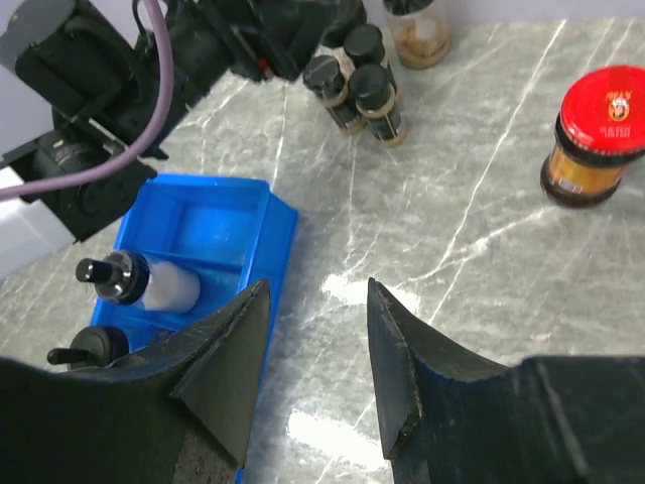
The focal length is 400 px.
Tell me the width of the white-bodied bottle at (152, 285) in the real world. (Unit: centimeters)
6 centimeters.
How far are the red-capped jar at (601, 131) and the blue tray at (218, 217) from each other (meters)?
0.43 meters.
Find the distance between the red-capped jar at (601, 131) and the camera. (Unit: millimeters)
268 millimeters.
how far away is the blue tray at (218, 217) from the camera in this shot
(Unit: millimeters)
532 millimeters.
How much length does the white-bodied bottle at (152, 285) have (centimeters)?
14 centimeters.
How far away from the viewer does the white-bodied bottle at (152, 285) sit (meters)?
0.44 meters.
